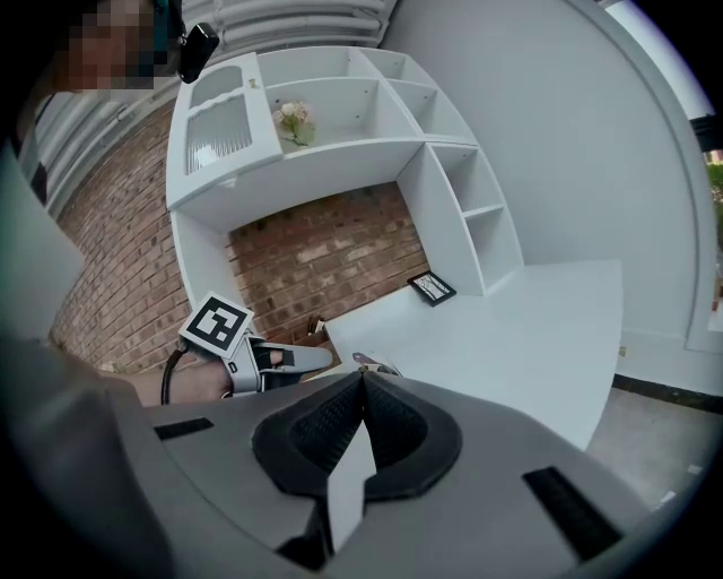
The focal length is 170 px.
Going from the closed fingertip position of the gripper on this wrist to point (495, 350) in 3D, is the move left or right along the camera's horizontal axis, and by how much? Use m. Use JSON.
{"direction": "right", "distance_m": 0.238}

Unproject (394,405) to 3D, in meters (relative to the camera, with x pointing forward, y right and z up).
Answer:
(0.073, 0.015, -0.057)

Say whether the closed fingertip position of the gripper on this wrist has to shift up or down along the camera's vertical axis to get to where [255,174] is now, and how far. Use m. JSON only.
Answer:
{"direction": "up", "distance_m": 0.322}

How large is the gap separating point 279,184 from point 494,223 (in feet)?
2.524

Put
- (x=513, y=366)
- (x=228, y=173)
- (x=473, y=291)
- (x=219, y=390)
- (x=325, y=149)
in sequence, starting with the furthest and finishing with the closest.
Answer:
(x=473, y=291), (x=325, y=149), (x=228, y=173), (x=513, y=366), (x=219, y=390)

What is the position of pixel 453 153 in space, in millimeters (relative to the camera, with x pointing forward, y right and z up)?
(482, 327, 493)

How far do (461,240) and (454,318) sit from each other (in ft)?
0.782

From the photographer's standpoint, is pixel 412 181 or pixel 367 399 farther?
pixel 412 181

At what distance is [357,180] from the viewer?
0.546m

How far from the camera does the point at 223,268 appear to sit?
44.9 cm

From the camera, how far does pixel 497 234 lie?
56.5 centimetres

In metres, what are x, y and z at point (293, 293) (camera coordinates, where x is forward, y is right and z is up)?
(0.624, -0.270, -0.018)

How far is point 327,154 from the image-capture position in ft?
1.174

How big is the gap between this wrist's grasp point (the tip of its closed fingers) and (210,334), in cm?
16.0

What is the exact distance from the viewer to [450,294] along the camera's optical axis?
22.63 inches

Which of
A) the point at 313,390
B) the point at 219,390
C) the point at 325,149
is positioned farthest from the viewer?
the point at 325,149

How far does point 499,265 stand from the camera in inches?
23.77

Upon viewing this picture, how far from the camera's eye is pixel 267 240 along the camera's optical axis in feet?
1.942

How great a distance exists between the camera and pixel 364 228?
27.05 inches

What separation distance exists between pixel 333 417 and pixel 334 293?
23.56 inches

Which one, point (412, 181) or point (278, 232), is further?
point (278, 232)

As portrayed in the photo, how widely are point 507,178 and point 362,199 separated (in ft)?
2.041

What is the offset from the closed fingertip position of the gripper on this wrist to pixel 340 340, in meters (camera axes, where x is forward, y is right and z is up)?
(0.473, -0.074, -0.130)

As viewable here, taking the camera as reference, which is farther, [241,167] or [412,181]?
[412,181]

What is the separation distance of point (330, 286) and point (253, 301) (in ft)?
1.001

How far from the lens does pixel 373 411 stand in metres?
0.090

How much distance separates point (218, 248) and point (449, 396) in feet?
2.190
